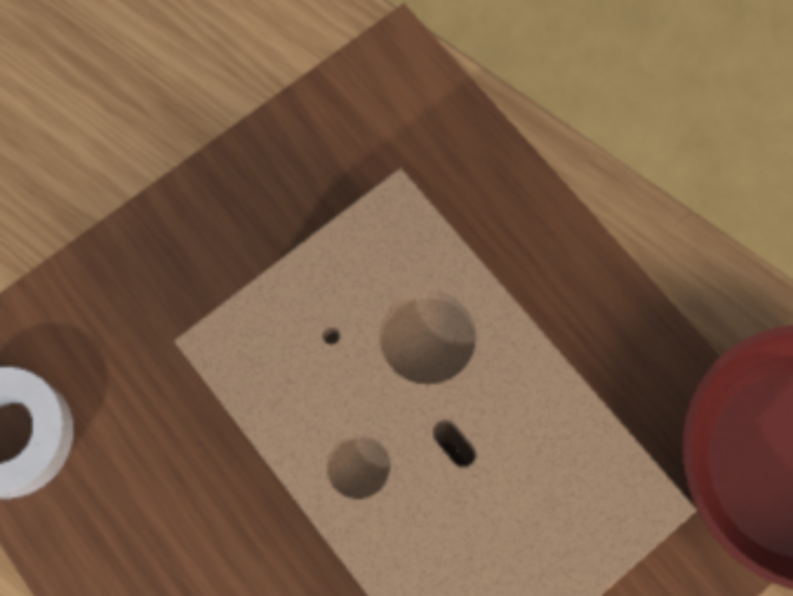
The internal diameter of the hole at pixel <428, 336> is 4.2 centimetres.
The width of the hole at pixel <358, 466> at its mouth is 2.7 centimetres.
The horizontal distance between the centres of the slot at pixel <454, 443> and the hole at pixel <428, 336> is 4.8 centimetres.
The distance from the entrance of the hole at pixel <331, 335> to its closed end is 1.0 centimetres.
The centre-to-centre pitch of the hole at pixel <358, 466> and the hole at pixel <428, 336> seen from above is 6.3 centimetres.
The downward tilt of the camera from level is 75°.
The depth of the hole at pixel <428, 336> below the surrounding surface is 1.5 centimetres.
